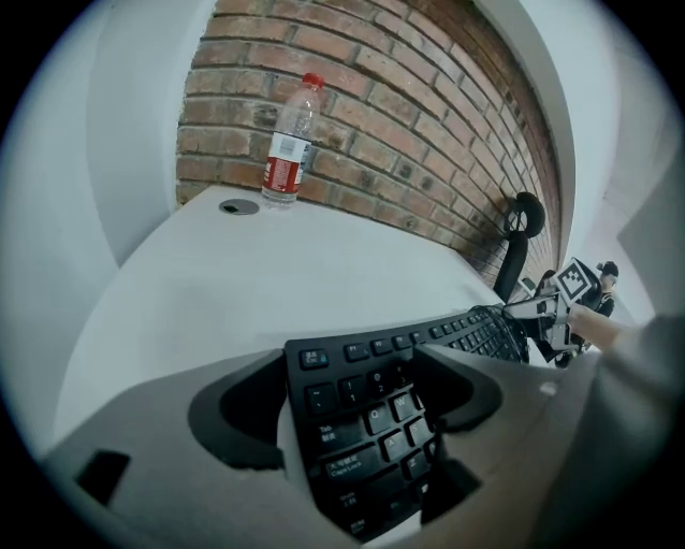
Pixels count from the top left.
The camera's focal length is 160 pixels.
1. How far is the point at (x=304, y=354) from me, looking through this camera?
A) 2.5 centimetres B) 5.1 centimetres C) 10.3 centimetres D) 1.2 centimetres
C) 10.3 centimetres
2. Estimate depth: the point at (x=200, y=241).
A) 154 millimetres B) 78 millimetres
A) 154 millimetres
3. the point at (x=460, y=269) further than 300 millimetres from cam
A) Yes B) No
A) Yes
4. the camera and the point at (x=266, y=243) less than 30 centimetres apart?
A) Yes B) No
A) Yes
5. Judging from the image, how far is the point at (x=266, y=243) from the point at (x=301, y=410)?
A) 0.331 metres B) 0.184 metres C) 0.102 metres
B) 0.184 metres
